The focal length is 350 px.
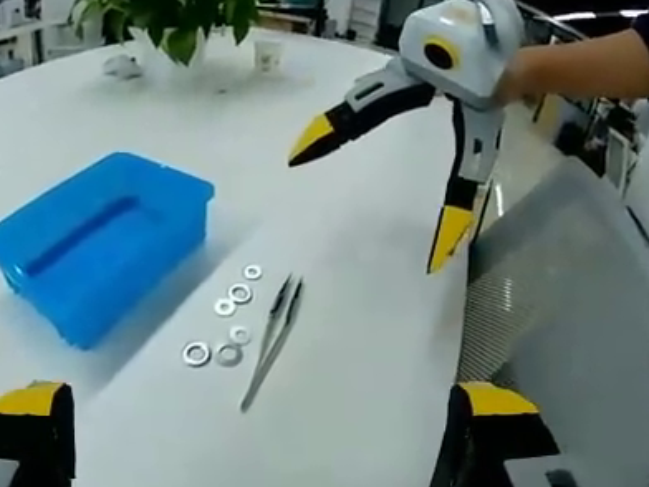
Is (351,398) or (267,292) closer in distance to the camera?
(351,398)

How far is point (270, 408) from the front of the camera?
0.654 ft

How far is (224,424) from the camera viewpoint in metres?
0.183

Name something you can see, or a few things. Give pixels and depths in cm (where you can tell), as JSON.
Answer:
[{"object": "grey mesh chair", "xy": [548, 282]}, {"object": "container", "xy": [98, 241], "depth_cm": 26.1}]

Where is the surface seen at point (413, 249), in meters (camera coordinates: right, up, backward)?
(0.093, -0.006, -0.356)

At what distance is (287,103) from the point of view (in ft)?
2.053

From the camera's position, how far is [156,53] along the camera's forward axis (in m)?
0.585

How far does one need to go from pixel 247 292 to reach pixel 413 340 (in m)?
0.138

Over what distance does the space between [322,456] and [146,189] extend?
0.280 metres

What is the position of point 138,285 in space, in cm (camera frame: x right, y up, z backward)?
(-13.2, -3.2, -22.2)

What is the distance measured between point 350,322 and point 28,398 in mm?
227

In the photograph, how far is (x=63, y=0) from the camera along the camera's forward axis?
190.3 cm

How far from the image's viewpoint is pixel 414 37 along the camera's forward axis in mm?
200

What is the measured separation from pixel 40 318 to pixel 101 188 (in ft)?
0.460

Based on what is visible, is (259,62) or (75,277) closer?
(75,277)

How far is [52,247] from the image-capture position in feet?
0.767

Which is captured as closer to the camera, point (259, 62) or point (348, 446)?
point (348, 446)

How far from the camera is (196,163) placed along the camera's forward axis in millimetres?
397
